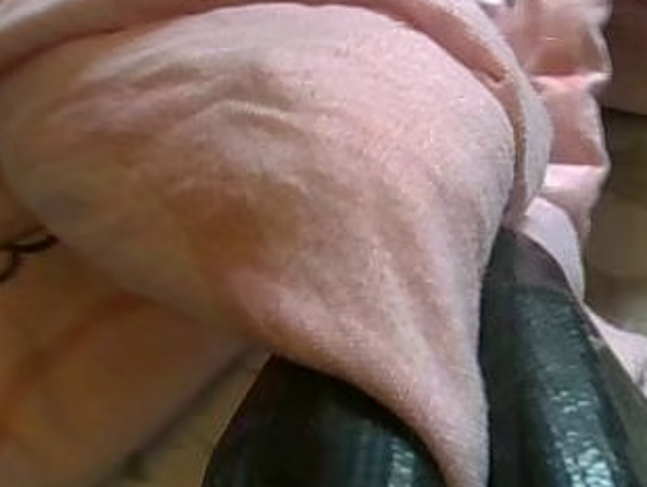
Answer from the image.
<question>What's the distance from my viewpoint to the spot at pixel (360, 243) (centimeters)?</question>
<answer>I'd say 6.3 cm.</answer>
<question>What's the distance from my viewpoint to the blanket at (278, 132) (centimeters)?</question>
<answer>I'd say 7.2 cm.</answer>
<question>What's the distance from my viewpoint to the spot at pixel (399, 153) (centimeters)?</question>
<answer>I'd say 6.9 cm.</answer>
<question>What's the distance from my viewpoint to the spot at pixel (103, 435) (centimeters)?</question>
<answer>I'd say 30.4 cm.</answer>
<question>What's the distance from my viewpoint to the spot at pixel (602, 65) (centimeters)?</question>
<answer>I'd say 25.0 cm.</answer>
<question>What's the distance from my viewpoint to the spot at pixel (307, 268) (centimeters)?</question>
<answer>I'd say 6.2 cm.</answer>
